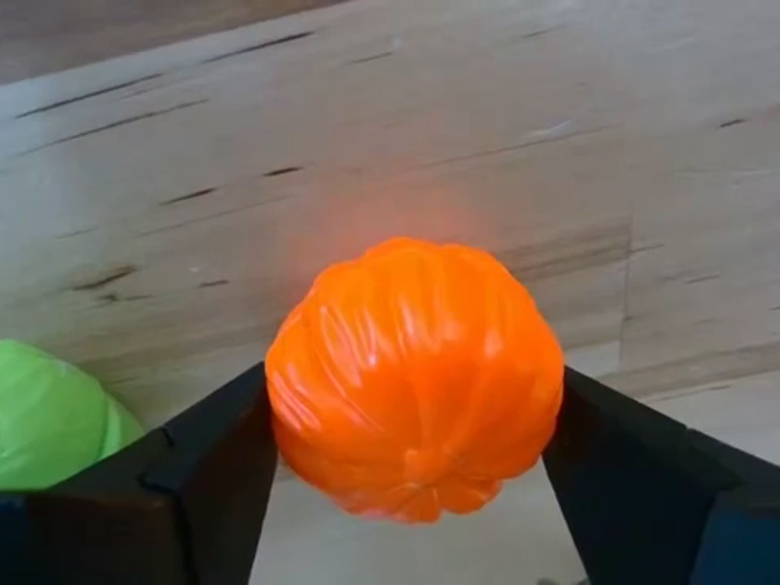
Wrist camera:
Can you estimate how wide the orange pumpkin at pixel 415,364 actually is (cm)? 4.7 centimetres
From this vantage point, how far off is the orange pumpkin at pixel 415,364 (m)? 0.077 metres
